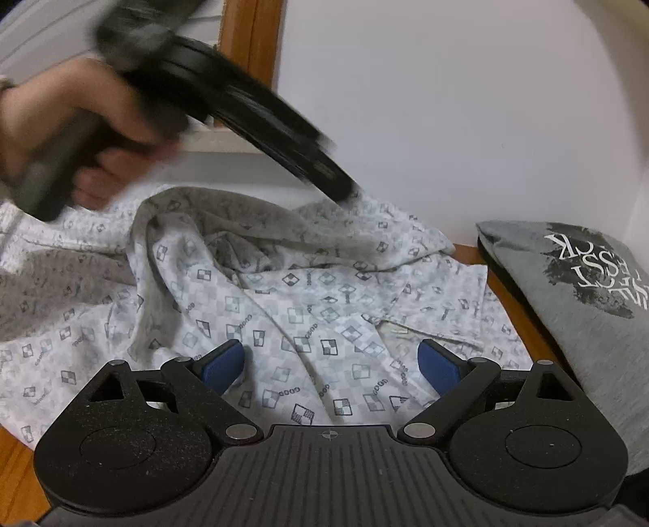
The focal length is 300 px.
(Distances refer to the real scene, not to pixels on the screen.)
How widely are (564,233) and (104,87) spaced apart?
47.2 centimetres

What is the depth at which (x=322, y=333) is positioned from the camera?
7.23 inches

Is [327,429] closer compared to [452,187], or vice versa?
[327,429]

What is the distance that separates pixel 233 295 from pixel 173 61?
0.444 ft

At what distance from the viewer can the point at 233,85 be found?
0.114 metres

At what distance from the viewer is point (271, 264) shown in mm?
247

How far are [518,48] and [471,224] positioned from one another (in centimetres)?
25.7

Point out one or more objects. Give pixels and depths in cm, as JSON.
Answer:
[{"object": "folded grey T-shirt", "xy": [584, 292], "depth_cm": 20.9}, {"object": "patterned white shirt", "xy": [308, 320], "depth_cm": 19.2}]

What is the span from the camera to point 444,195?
35.7 cm

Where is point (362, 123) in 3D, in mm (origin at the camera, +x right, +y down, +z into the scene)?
(35, -176, 321)

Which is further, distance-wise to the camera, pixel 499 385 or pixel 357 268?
pixel 357 268

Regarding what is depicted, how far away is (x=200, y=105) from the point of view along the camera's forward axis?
0.124 meters

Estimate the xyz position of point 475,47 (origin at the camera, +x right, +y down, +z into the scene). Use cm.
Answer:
(17.0, -27.2, 25.8)

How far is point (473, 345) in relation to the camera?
200 mm

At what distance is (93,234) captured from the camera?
0.862 feet

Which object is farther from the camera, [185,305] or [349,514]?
[185,305]

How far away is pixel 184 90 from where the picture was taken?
0.114 metres

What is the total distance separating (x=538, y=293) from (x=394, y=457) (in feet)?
0.836
